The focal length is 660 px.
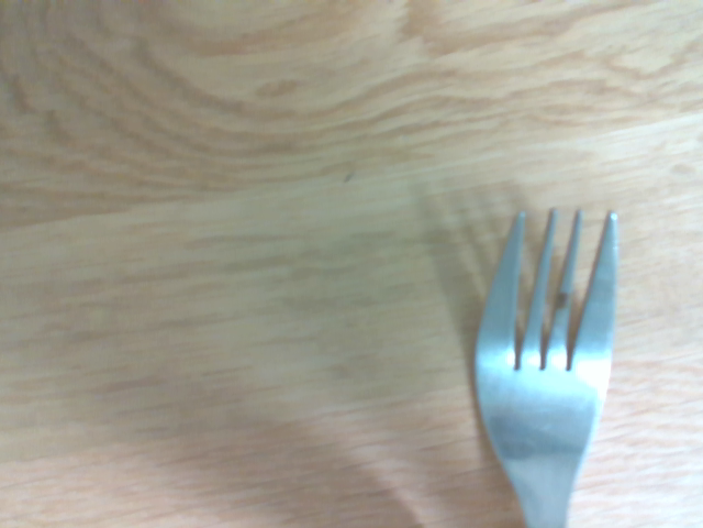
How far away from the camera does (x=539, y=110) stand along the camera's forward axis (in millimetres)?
146

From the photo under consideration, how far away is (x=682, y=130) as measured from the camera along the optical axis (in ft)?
0.478

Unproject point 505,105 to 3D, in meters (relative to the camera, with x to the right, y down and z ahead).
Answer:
(0.033, -0.033, 0.146)

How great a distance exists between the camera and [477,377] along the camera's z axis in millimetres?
142

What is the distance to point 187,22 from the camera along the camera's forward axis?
0.482 feet

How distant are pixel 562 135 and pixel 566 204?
1.5 centimetres

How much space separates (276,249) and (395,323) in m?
0.031

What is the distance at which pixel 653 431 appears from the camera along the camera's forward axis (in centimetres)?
14.5

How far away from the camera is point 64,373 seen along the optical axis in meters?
0.146

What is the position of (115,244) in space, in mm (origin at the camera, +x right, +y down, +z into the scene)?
(-52, -3, 146)

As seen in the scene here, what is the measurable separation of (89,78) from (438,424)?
107 mm

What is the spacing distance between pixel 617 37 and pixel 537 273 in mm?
54

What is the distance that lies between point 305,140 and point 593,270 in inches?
2.68

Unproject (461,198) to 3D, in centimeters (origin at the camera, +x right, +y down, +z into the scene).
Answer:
(2.4, -1.3, 14.6)

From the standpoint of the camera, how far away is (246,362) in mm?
146

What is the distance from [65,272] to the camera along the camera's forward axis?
14.6cm

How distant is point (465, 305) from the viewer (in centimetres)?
14.6

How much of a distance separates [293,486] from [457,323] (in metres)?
0.050
